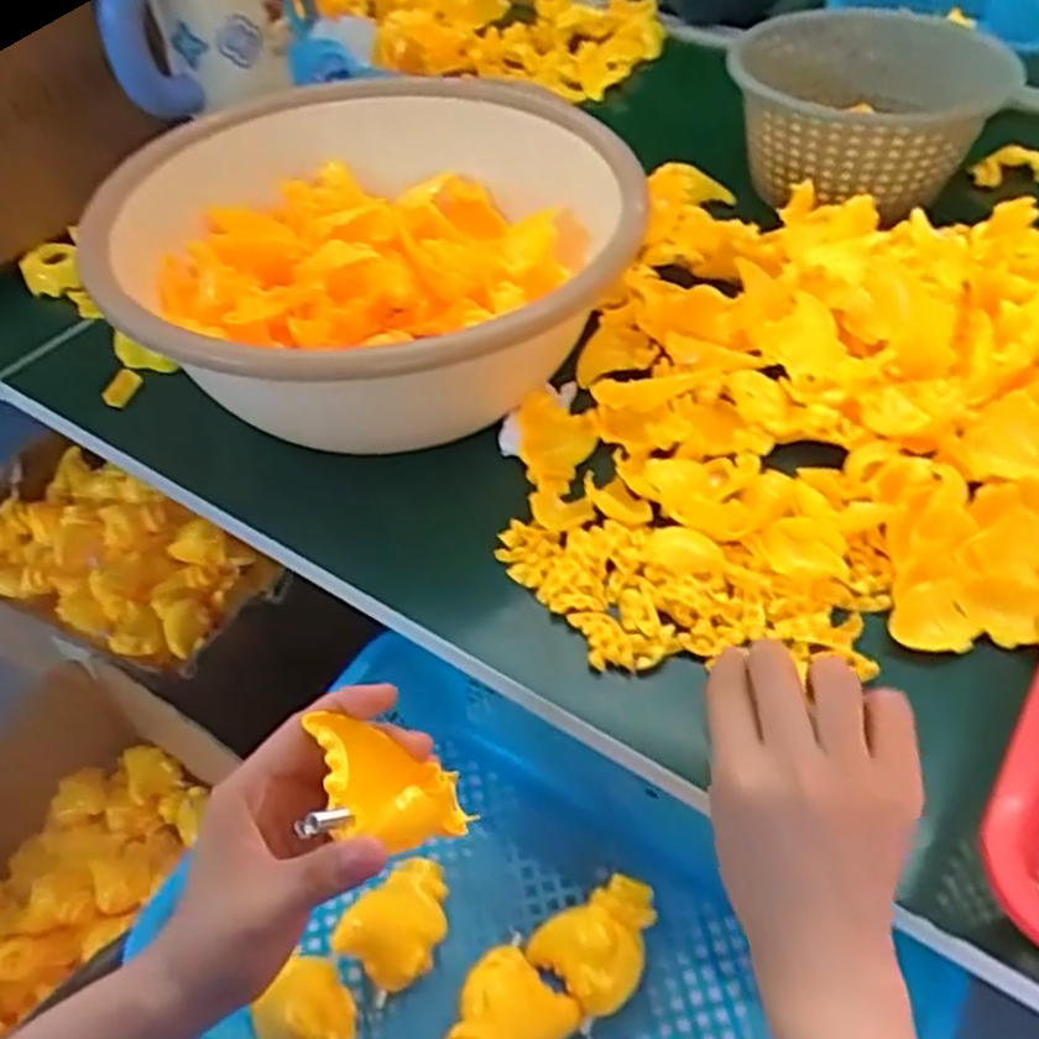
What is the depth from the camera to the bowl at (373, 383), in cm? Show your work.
Opposite edges: (75, 238), (642, 238)
Real size parallel to the image plane ≈ 37.5 cm
Size in the image = 642 − 75 = 567 px
Focal length ≈ 890 px
Depth = focal length × real size ÷ size in the image = 890 × 37.5 ÷ 567 = 58.9 cm
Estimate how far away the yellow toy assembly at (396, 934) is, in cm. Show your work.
Opposite edges: (432, 861), (343, 956)
Real size parallel to the image plane ≈ 7.2 cm
Size in the image = √((432 − 343)² + (956 − 861)²) = 130 px
Depth = focal length × real size ÷ size in the image = 890 × 7.2 ÷ 130 = 49.3 cm
